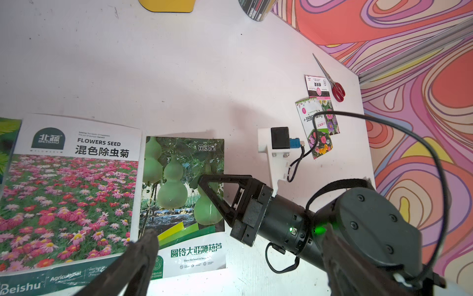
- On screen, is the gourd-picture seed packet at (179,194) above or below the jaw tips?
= above
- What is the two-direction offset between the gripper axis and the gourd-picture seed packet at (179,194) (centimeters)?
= left by 8.5; down by 8.1
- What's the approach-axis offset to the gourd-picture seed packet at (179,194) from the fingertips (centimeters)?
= 12.3
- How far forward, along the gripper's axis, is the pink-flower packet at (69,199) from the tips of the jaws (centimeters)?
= 7.6
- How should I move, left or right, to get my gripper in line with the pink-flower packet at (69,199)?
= left
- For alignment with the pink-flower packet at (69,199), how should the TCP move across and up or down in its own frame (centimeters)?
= left by 18.6; down by 4.4
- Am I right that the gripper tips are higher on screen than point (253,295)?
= yes
